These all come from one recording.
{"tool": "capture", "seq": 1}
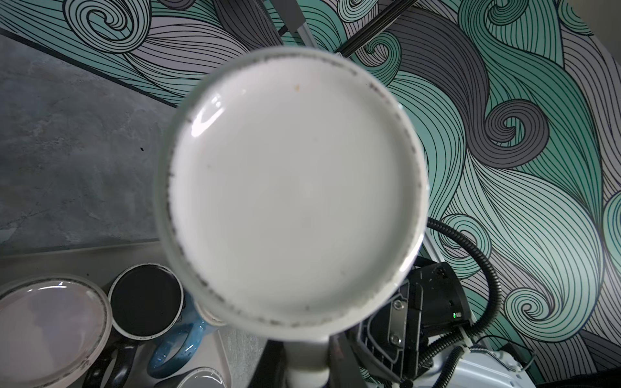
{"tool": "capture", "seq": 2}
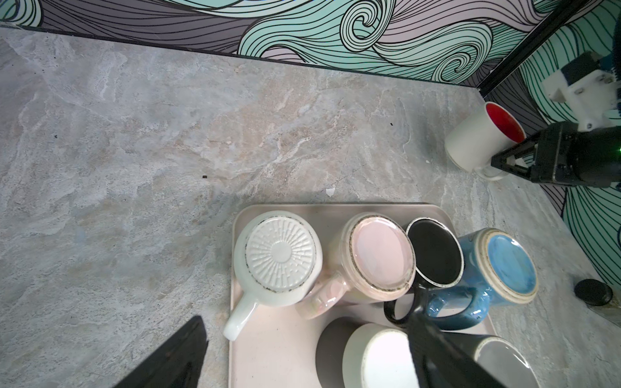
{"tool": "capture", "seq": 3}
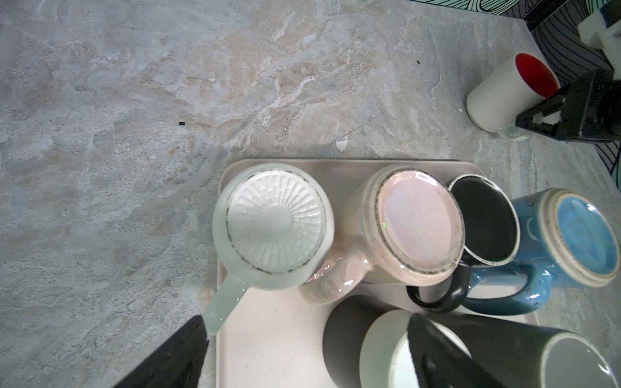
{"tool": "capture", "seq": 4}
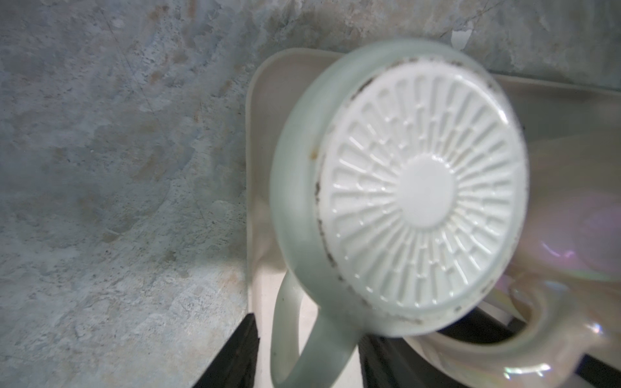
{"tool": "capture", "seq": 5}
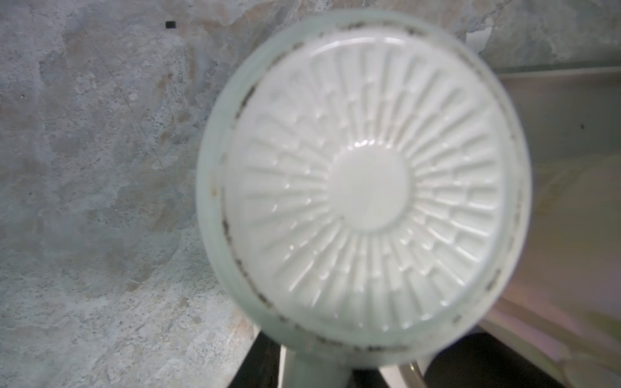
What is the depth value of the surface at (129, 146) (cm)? 13.9 centimetres
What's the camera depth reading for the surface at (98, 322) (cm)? 13.9 centimetres
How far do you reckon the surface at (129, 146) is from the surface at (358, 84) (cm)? 15.1 centimetres
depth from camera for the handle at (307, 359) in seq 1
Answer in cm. 7.4 centimetres
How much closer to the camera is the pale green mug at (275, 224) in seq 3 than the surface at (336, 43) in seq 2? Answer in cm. 36.2 centimetres
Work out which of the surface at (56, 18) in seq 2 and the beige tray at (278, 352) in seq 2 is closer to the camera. the beige tray at (278, 352) in seq 2
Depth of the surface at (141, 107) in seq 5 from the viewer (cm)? 13.9 centimetres
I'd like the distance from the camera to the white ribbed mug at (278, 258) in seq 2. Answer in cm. 21.9 centimetres
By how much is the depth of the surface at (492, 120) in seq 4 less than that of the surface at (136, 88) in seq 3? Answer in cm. 19.7 centimetres
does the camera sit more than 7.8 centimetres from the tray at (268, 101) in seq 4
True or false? true
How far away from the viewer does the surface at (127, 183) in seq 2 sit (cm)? 30.0 centimetres
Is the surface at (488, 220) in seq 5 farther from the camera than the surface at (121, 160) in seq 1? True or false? false
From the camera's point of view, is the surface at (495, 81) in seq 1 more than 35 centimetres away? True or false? true
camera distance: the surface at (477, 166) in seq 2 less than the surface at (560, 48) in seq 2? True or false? true
